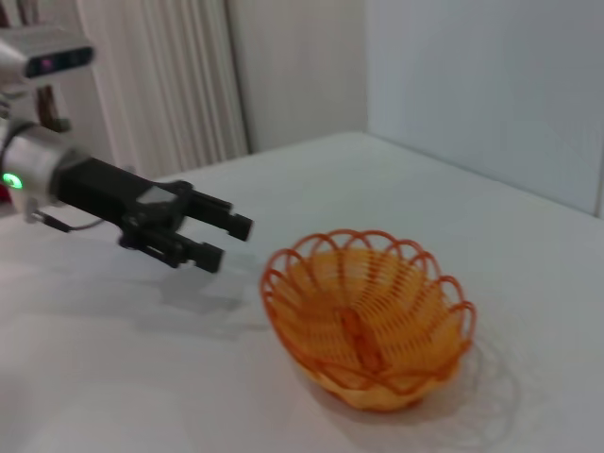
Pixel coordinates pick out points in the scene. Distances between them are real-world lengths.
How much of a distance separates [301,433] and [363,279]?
14.9cm

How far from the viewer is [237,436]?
334mm

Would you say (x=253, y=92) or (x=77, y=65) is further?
(x=253, y=92)

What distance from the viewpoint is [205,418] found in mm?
350

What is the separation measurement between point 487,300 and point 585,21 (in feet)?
0.842

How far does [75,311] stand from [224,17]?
134.8 centimetres

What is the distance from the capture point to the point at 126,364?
40.8 cm

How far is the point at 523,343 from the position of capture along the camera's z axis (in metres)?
0.378

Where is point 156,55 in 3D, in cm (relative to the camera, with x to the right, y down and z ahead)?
(-42.7, -48.5, 162.0)

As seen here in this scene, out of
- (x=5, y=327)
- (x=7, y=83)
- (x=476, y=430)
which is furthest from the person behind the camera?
(x=5, y=327)

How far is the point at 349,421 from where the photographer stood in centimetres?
33.4

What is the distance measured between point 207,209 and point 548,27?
0.348m

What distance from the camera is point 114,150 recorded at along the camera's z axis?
1680mm

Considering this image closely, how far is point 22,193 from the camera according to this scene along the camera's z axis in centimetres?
44.7

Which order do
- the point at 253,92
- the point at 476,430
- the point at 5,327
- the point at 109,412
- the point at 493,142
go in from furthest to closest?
the point at 253,92 → the point at 493,142 → the point at 5,327 → the point at 109,412 → the point at 476,430

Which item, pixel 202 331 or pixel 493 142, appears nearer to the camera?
pixel 202 331

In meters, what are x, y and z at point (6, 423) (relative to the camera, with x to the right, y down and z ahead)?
(-0.192, 0.125, 0.367)

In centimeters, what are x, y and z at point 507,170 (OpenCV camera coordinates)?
(21.4, -6.1, 61.6)

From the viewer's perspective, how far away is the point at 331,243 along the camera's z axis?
0.457 m

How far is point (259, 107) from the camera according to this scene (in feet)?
5.372

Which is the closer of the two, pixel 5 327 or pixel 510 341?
pixel 510 341

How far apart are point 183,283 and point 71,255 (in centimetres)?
15.6

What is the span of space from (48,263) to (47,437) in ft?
0.858
